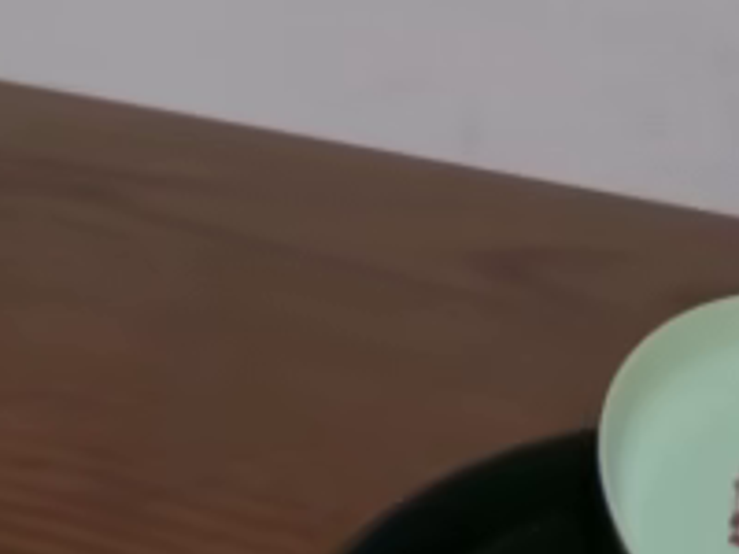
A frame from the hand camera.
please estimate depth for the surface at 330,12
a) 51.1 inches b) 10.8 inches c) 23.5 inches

c)

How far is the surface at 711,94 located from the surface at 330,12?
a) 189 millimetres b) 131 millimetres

a)

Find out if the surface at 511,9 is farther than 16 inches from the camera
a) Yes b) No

a)

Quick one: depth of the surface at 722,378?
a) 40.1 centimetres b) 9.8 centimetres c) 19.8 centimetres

a)

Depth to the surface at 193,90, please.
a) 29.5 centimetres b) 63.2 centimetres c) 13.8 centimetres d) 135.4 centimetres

b)

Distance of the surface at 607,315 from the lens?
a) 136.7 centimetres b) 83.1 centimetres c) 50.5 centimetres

c)

